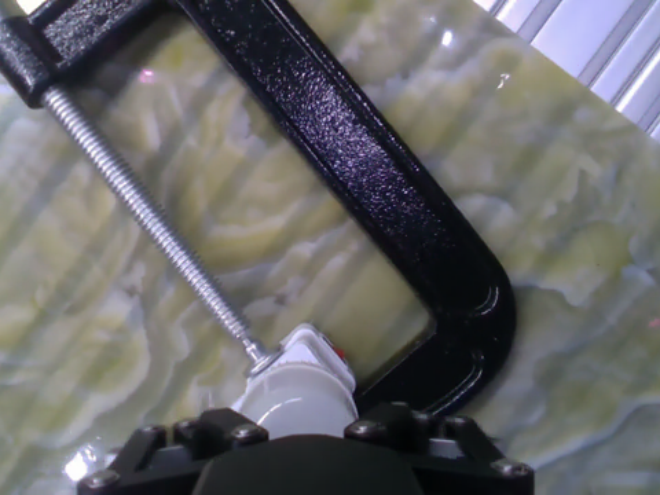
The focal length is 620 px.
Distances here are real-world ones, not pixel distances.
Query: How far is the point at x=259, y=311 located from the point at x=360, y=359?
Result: about 6.1 cm
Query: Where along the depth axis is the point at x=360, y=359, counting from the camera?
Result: about 33.8 cm
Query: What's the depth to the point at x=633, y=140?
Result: about 33.2 cm
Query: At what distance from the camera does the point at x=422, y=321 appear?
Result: about 33.8 cm
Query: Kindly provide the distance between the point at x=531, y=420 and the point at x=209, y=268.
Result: about 19.2 cm
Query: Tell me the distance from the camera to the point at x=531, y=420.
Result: about 33.9 cm
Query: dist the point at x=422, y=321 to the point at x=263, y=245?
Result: about 9.6 cm
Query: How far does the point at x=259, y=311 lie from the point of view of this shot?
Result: about 33.8 cm
